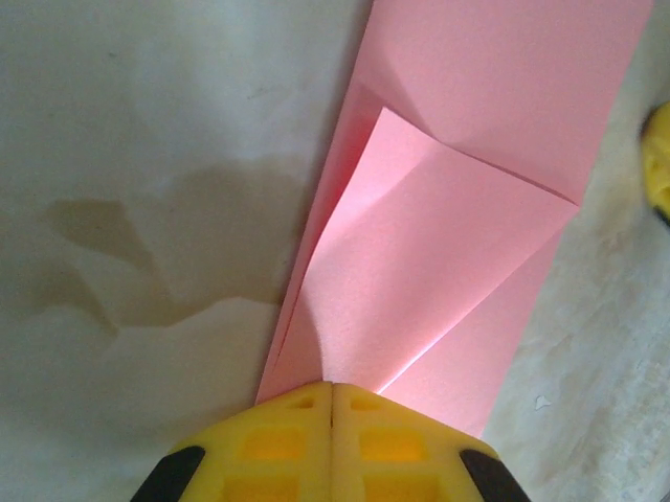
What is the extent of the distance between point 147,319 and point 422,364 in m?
0.073

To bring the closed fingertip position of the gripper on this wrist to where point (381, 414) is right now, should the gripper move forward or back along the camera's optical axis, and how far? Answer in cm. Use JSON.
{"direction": "back", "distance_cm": 1.9}

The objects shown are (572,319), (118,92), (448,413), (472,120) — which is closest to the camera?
(118,92)

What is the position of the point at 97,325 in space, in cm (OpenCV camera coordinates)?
(-3.5, 1.1, 6.1)

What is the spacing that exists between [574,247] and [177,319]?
5.28 inches

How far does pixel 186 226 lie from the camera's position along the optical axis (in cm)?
6.4

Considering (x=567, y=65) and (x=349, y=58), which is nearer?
(x=349, y=58)

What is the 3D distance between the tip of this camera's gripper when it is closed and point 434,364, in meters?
0.035

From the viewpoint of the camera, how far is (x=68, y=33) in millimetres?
49

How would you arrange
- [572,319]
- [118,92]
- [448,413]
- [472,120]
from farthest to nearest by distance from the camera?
[572,319] → [448,413] → [472,120] → [118,92]

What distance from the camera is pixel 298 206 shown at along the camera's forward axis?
75 millimetres

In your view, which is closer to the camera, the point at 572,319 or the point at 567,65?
the point at 567,65

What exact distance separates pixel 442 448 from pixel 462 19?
81mm

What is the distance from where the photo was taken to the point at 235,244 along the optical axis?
0.229 feet

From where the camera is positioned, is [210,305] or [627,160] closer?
[210,305]

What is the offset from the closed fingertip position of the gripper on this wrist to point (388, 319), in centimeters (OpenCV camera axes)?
(1.3, -1.9, 0.3)

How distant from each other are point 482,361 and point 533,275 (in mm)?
32

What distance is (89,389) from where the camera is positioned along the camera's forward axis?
63mm

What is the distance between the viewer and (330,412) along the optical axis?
0.075 m

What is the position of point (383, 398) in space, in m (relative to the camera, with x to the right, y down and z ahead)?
(0.011, 0.029, 0.082)

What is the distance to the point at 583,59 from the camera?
0.111m

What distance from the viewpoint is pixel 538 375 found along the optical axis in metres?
0.159

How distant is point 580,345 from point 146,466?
173 mm

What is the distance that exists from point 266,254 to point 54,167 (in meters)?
0.034

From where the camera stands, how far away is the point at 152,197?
0.197ft

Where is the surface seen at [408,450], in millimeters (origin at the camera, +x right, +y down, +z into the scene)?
(14, 34, 71)

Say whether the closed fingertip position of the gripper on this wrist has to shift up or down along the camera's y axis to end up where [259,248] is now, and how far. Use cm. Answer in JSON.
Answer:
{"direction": "up", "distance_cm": 3.5}
